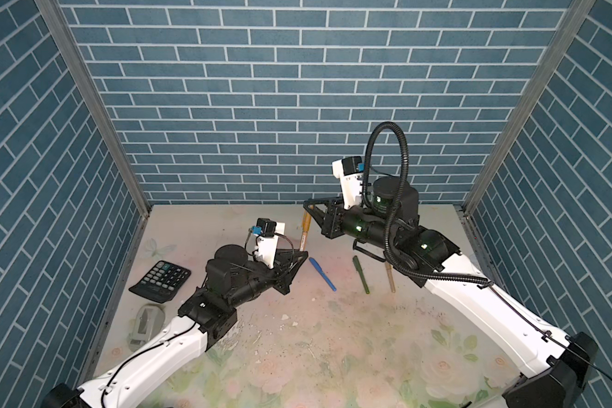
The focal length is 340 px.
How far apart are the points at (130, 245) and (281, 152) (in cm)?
62.1
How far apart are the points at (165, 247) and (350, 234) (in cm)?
73.2
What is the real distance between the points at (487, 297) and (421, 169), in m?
0.751
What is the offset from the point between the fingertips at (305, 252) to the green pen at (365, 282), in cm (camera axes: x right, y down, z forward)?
19.2, 10.2, 30.1
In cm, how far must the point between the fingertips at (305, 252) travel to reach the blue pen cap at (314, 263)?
35.1
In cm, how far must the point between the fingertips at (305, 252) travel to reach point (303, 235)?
4.5
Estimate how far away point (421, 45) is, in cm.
85.6
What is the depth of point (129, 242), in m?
1.182
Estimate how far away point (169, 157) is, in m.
1.108
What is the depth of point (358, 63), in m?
0.882
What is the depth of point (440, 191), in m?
1.230
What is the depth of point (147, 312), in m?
0.931
